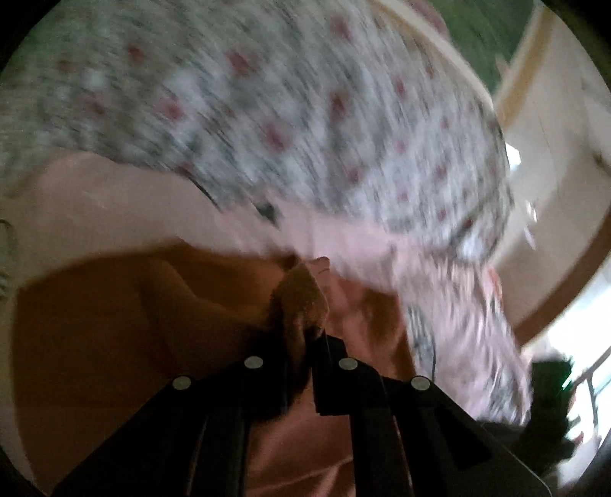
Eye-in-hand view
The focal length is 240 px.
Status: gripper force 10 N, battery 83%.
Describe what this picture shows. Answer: A black gripper pinches a bunched-up piece of brown cloth lying on pale pink fabric, with a floral-patterned fabric behind it and a blurred room at the right.
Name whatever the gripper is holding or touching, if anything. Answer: A brown cloth.
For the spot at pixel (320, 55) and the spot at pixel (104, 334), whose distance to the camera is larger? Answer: the spot at pixel (320, 55)
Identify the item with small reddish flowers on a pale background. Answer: It is a piece of floral-patterned fabric, possibly bedding.
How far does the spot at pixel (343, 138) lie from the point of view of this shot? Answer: 307 mm
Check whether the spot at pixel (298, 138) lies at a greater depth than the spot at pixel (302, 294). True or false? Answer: true
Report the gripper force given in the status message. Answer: 10 N
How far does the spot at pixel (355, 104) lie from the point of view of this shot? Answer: 269 mm
